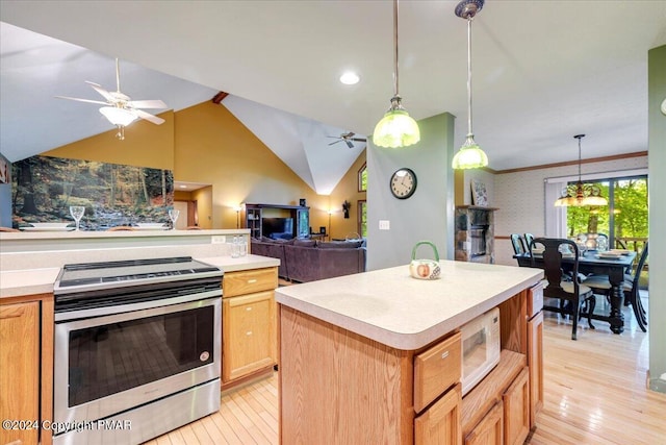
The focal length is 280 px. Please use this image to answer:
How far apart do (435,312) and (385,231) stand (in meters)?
2.75

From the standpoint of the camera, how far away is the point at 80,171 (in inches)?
259

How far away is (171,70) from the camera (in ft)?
7.43

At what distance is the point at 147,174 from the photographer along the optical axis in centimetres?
739

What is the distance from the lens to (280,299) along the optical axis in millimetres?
1207

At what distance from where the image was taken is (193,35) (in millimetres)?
1840

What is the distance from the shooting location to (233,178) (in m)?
9.17

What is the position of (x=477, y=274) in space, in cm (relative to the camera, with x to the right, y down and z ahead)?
(85, 31, 167)

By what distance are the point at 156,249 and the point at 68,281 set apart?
73cm

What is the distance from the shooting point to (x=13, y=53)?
309 centimetres

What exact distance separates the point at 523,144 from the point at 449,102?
264 centimetres

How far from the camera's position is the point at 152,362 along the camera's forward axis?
5.35ft

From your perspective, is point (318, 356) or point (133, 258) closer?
point (318, 356)

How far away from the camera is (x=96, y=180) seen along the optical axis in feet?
22.2

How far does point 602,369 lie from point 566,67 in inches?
96.5

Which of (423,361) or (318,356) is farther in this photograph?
(318,356)

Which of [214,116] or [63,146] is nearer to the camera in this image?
[63,146]

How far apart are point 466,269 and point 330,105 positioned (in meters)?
2.09

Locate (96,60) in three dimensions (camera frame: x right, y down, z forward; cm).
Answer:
(-347, -236, 415)

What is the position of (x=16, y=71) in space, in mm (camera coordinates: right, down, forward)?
(-3763, -1792, 3363)

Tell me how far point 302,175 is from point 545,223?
7547 millimetres

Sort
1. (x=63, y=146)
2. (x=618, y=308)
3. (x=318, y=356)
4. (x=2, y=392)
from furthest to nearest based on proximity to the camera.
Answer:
(x=63, y=146), (x=618, y=308), (x=2, y=392), (x=318, y=356)

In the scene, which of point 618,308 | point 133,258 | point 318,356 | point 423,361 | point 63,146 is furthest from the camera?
point 63,146
